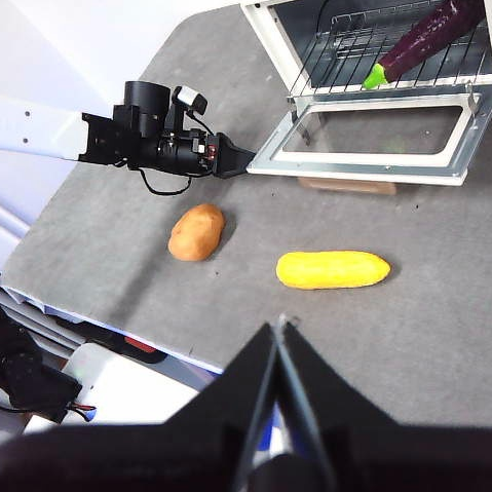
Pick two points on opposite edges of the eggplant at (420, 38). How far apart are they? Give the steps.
Physical span ~ 3.6 cm
Endpoints: (413, 29), (432, 54)
Apparent span = sqrt((432 - 413)**2 + (54 - 29)**2) = 31 px
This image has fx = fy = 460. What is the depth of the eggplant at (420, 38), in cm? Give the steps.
Distance from the camera = focal length * physical span / apparent span = 460 * 3.6 / 31 = 53.4 cm
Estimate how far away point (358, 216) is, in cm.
57.9
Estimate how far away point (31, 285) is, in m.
0.825
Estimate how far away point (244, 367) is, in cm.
10.0
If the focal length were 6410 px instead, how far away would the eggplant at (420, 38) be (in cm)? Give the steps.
Distance from the camera = focal length * physical span / apparent span = 6410 * 3.6 / 31 = 744.4 cm
